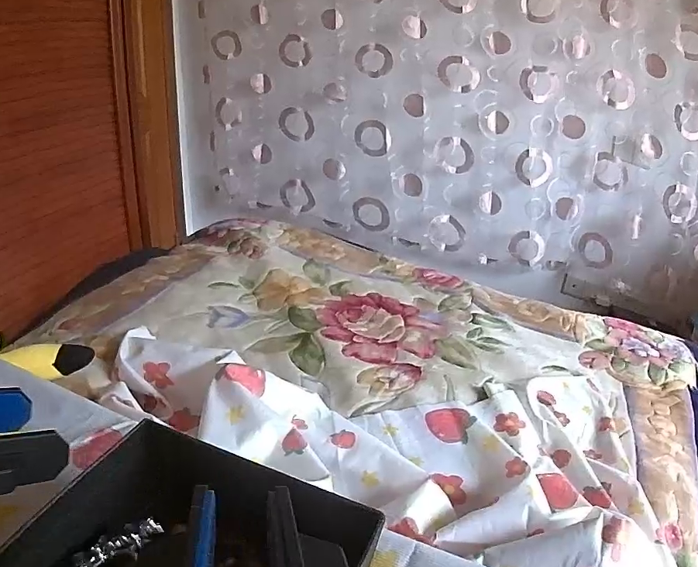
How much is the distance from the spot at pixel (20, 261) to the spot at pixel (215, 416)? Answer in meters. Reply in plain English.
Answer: 0.638 m or so.
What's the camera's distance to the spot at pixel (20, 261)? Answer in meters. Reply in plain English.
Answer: 0.847 m or so.
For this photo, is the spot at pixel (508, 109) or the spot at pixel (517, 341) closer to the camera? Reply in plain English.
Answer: Should be the spot at pixel (517, 341).
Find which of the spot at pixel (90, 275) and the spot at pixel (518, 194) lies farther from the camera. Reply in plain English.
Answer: Probably the spot at pixel (518, 194).
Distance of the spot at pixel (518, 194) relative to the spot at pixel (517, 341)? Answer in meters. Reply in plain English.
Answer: About 0.966 m.
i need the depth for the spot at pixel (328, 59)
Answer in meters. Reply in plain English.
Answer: The camera is 1.799 m from the spot at pixel (328, 59).
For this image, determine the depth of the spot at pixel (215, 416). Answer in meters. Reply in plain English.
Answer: Estimated at 0.568 m.
